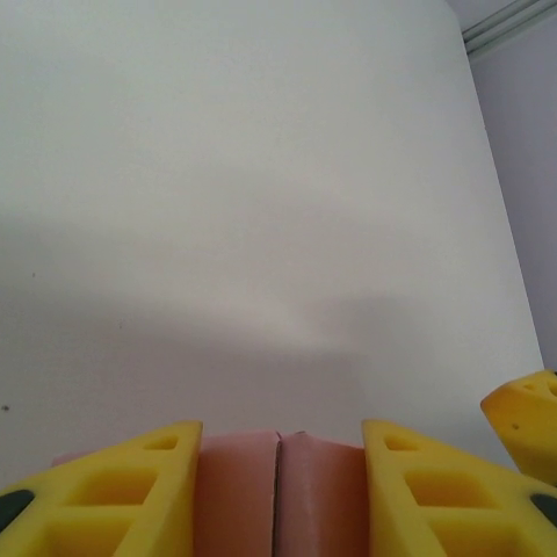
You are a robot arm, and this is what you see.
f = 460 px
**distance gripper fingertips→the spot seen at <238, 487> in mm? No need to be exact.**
18 millimeters

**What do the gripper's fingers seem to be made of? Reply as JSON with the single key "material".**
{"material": "plastic"}

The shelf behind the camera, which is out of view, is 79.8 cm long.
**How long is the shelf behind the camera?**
The shelf behind the camera is 79.8 cm long.

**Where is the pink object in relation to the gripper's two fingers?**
The pink object is between the gripper's two fingers, at the bottom of the photo.

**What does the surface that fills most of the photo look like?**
It is a plain, flat, whitish surface with soft shadows and a few small dark specks.

